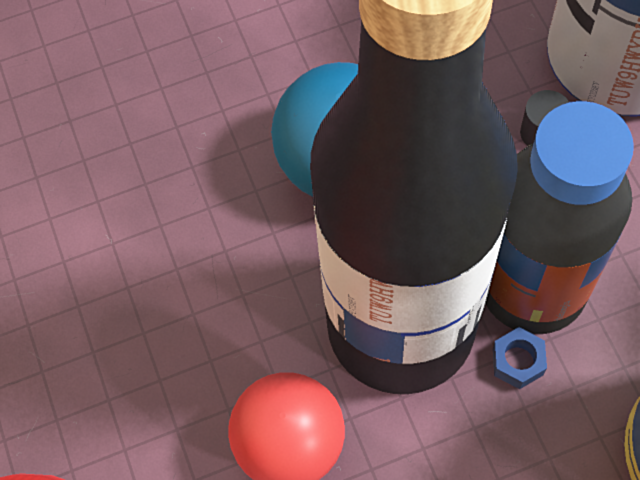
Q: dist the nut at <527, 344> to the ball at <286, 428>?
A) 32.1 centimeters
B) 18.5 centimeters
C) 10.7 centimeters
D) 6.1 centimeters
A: C) 10.7 centimeters
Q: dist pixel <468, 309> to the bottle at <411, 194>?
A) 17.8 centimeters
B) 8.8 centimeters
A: B) 8.8 centimeters
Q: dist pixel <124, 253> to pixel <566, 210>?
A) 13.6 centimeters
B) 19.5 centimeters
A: B) 19.5 centimeters
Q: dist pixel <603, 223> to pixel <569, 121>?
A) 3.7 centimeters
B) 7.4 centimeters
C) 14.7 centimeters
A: A) 3.7 centimeters
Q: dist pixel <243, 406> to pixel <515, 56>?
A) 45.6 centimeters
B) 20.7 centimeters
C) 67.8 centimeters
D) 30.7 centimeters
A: B) 20.7 centimeters
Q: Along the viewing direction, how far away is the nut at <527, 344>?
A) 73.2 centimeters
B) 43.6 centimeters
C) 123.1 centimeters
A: B) 43.6 centimeters
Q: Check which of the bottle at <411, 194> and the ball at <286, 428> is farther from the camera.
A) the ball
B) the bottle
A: A) the ball
